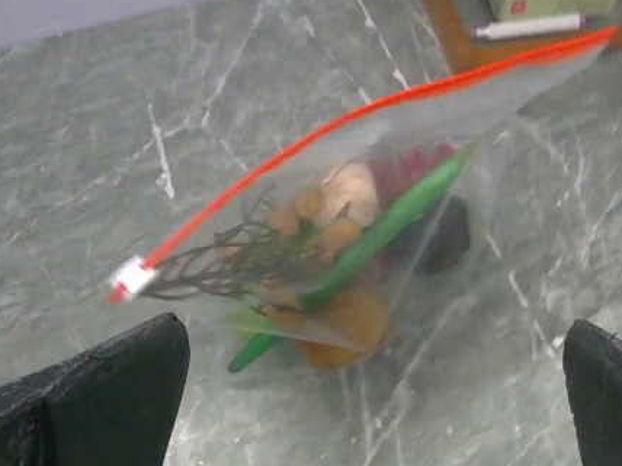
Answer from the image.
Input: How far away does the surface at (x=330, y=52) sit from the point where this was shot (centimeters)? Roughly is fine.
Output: The camera is 60 cm from the surface at (x=330, y=52).
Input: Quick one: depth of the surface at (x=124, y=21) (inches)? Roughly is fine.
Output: Roughly 25 in.
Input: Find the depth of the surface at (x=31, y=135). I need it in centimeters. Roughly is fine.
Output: Maybe 58 cm.
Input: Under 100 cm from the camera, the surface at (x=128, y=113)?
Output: Yes
